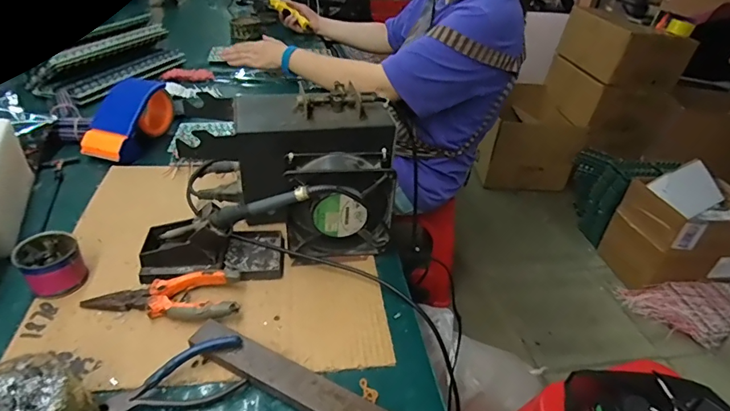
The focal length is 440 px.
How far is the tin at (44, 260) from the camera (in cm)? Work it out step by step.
Edge pixels: (12, 264), (76, 239)
True size parallel to the image plane ≈ 7.2 cm
Size in pixels = √((76 − 12)² + (264 − 239)²) = 69 px
Distance from the camera = focal length × true size ÷ size in pixels = 440 × 7.2 ÷ 69 = 45.9 cm
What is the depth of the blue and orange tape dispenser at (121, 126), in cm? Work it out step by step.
Edge pixels: (155, 80), (111, 161)
True size parallel to the image plane ≈ 14.5 cm
Size in pixels = √((155 − 111)² + (161 − 80)²) = 92 px
Distance from the camera = focal length × true size ÷ size in pixels = 440 × 14.5 ÷ 92 = 69.3 cm
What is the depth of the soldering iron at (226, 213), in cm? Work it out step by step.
Edge pixels: (166, 238), (305, 186)
True size parallel to the image plane ≈ 15.8 cm
Size in pixels = √((305 − 166)² + (238 − 186)²) = 148 px
Distance from the camera = focal length × true size ÷ size in pixels = 440 × 15.8 ÷ 148 = 47.0 cm
